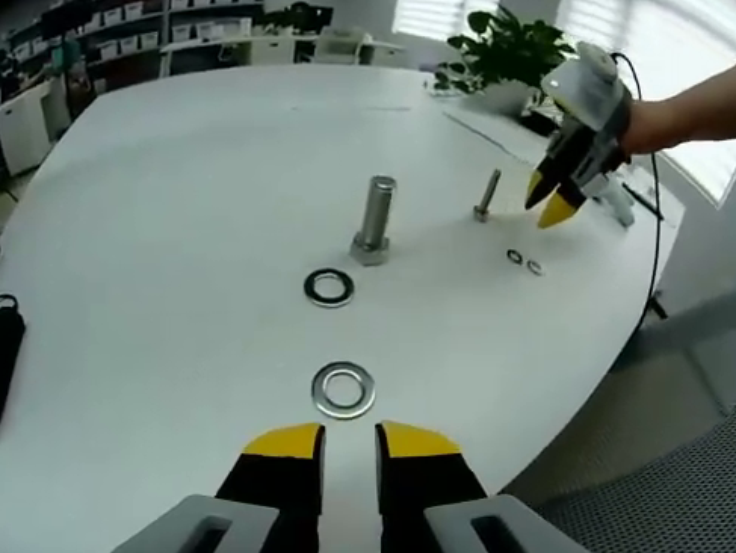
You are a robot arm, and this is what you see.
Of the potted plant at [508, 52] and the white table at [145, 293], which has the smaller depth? The white table
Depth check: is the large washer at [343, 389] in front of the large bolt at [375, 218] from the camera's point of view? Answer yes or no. Yes
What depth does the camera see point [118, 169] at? Approx. 0.311 m
